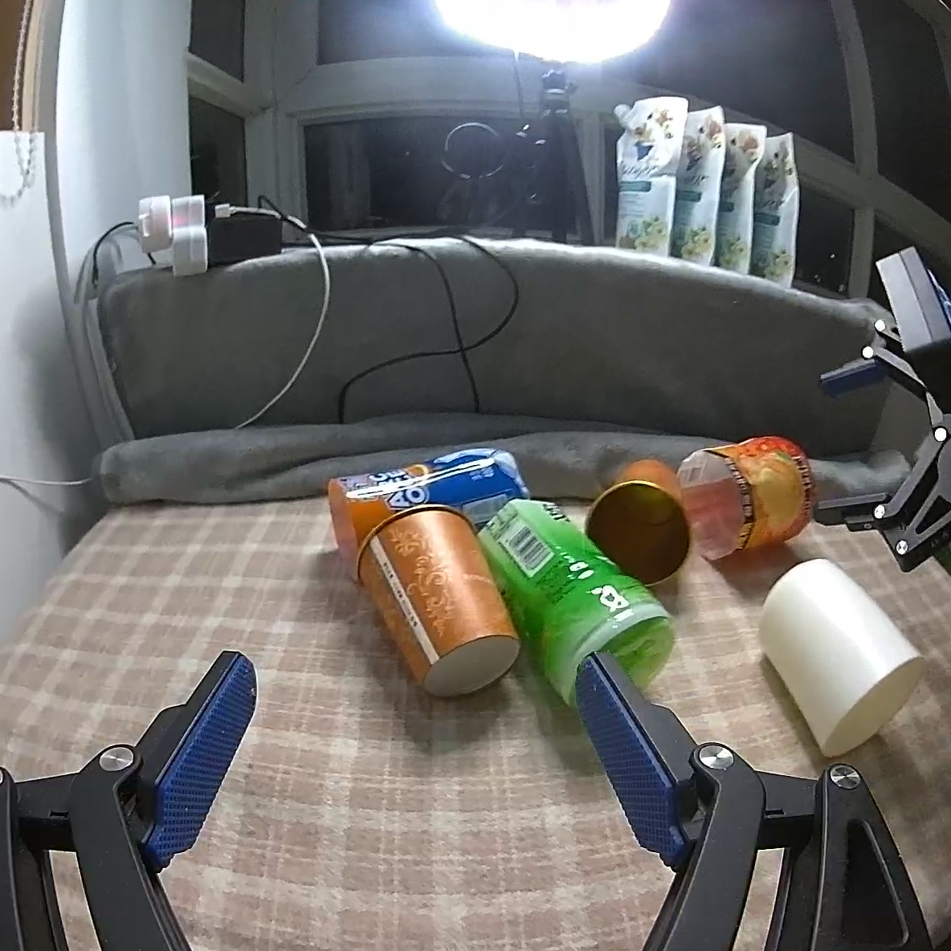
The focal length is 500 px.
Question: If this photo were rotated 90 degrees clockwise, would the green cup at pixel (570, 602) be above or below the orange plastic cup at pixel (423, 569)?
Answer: Below

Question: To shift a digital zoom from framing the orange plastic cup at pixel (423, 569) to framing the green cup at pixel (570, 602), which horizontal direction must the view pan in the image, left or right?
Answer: Right

